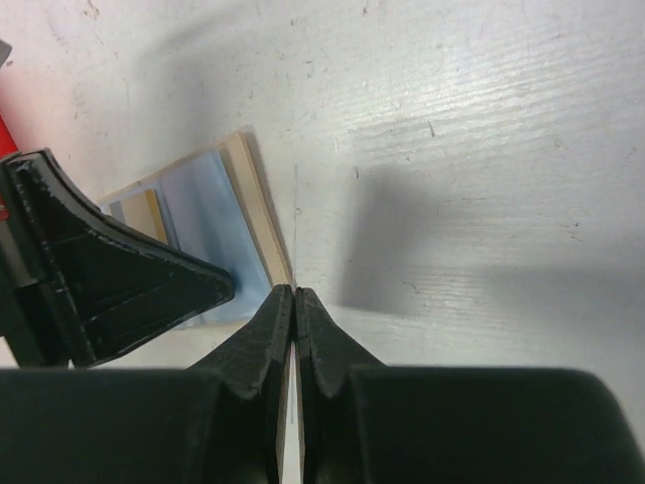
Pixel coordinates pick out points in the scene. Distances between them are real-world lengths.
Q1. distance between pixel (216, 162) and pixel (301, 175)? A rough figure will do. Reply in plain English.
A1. Going straight from pixel (216, 162) to pixel (301, 175) covers 5 cm.

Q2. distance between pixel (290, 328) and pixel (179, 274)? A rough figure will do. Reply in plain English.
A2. Going straight from pixel (290, 328) to pixel (179, 274) covers 14 cm.

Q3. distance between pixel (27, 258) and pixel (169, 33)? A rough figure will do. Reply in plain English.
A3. Going straight from pixel (27, 258) to pixel (169, 33) covers 15 cm.

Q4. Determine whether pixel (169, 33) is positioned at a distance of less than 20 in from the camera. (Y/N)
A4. Y

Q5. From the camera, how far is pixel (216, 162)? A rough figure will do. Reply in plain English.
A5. Pixel (216, 162) appears at a camera distance of 24 cm.

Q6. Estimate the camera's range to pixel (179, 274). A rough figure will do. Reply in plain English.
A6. The camera is separated from pixel (179, 274) by 23 cm.

